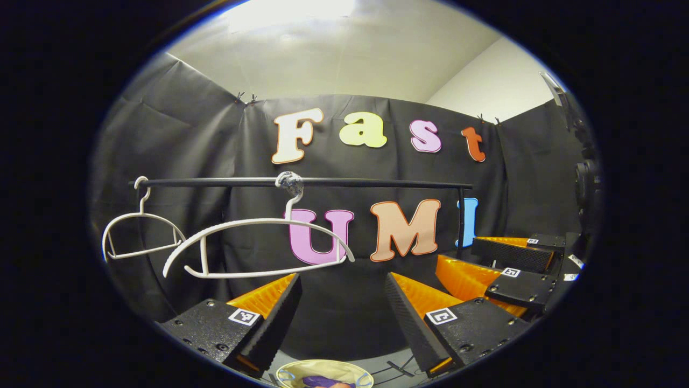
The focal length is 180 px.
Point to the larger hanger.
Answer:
(258, 249)

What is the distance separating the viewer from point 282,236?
70.1cm

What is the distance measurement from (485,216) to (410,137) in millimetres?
596

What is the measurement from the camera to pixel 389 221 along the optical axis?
661 millimetres

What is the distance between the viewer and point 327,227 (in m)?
0.70

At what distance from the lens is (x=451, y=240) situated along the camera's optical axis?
66.5 cm

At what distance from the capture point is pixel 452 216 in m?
0.69

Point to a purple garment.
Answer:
[317,381]

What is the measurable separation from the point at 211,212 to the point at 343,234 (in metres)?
0.61

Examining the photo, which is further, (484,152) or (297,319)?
(484,152)

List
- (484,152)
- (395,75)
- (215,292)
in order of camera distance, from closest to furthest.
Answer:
(215,292)
(484,152)
(395,75)

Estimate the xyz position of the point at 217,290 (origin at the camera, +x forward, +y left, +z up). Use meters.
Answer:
(0.539, 0.614, -0.512)

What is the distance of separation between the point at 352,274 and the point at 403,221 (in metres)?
0.33

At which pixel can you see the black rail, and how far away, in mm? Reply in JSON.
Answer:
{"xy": [371, 184], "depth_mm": 308}

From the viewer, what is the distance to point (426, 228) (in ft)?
2.15

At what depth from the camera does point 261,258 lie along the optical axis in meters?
0.68

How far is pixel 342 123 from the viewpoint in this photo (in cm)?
79.8

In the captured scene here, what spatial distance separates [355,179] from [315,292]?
2.087 ft

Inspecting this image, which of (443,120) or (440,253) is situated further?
(443,120)

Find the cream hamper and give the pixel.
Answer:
(344, 367)

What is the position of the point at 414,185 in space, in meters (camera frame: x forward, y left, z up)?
(0.330, -0.142, 0.027)
